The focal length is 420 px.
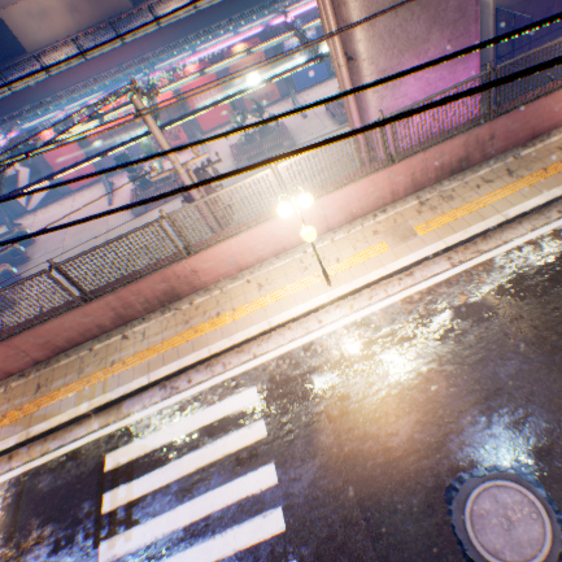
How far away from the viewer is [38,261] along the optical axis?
89.1 feet

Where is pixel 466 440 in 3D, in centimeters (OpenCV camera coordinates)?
(286, 244, 617)

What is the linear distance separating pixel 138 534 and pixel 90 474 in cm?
176

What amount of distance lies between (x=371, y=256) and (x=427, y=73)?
188 inches

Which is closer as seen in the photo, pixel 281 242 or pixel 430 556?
pixel 430 556

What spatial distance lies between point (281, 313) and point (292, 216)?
225cm

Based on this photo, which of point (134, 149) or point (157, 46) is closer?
point (157, 46)

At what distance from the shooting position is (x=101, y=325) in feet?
33.9

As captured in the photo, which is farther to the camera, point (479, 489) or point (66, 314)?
point (66, 314)

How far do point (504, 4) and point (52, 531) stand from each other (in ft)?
80.5

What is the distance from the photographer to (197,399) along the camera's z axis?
337 inches

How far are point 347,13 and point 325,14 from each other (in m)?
0.77

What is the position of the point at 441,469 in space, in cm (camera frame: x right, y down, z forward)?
(242, 280, 606)

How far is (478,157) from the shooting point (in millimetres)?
9552

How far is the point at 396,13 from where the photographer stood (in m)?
8.61

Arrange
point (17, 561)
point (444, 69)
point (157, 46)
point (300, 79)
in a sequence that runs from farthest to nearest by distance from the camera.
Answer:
point (300, 79) → point (157, 46) → point (444, 69) → point (17, 561)

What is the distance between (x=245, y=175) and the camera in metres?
25.4

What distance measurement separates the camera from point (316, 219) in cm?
969

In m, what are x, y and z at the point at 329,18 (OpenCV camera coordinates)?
(1.07, -5.70, 8.81)

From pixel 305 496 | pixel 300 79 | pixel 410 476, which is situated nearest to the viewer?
pixel 410 476

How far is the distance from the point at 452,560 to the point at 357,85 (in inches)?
384

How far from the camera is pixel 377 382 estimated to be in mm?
7337

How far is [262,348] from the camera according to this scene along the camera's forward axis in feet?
28.8
